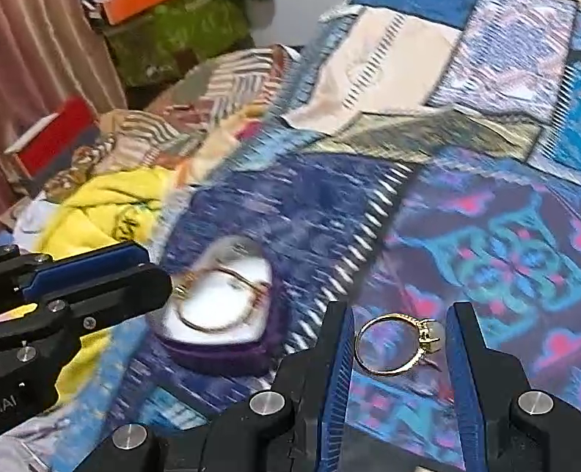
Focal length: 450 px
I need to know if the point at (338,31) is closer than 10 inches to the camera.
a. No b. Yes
a. No

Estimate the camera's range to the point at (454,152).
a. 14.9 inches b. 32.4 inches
a. 14.9 inches

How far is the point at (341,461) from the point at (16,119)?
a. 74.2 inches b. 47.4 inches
a. 74.2 inches

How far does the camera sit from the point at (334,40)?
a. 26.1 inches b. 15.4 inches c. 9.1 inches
a. 26.1 inches

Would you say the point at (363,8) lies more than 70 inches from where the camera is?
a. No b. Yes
a. No

